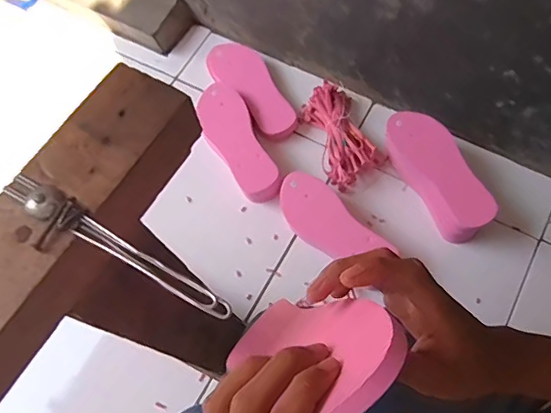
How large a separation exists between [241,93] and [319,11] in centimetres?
21.8

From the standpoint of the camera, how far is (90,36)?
1127 mm

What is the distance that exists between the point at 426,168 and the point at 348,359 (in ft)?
1.935

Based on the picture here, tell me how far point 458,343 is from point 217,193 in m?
0.684

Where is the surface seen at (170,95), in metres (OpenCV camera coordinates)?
(-0.061, -0.067, 0.303)

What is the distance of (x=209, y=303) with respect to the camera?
23.7 centimetres

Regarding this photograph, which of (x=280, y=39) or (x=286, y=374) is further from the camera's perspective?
(x=280, y=39)

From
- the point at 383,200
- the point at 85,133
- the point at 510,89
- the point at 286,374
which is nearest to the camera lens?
the point at 286,374

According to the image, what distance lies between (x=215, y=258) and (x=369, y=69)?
44.5cm

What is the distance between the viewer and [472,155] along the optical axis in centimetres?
83.7

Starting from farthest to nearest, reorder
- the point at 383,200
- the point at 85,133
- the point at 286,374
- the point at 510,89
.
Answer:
the point at 383,200, the point at 510,89, the point at 85,133, the point at 286,374

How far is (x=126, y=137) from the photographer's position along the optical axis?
0.966ft

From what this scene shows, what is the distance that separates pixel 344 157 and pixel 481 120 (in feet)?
0.820

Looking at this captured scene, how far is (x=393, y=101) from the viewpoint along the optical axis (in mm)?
896

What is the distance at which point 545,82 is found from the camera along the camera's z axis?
658 millimetres

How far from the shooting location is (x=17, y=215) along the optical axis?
0.928ft

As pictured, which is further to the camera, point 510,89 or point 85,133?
point 510,89

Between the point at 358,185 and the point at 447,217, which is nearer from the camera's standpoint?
the point at 447,217

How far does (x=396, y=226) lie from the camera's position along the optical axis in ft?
2.690

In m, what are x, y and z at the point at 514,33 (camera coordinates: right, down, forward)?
(0.334, -0.243, 0.625)

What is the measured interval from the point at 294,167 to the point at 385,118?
205 millimetres

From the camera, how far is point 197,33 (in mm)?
1062

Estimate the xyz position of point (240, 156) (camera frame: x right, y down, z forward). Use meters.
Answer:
(-0.057, -0.087, 0.861)
